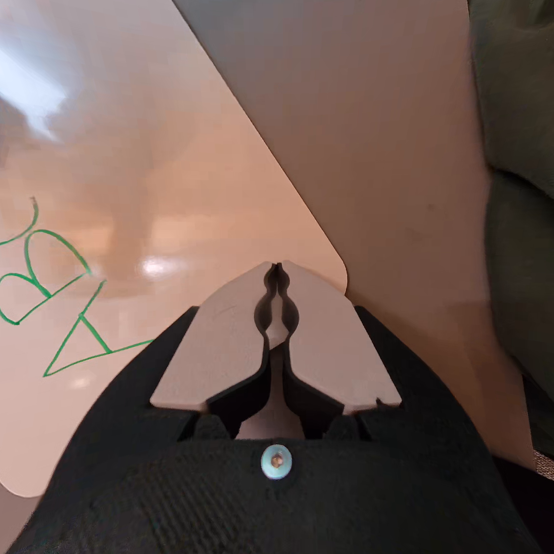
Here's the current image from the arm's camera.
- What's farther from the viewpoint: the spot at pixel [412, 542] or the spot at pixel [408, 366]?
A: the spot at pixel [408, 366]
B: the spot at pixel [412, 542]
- A: the spot at pixel [408, 366]
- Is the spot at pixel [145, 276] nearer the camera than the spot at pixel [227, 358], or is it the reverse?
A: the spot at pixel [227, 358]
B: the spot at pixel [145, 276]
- A: the spot at pixel [227, 358]
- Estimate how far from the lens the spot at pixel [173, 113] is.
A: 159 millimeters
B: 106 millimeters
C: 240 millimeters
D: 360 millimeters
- A: 159 millimeters
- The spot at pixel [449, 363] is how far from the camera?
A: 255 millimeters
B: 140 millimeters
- B: 140 millimeters
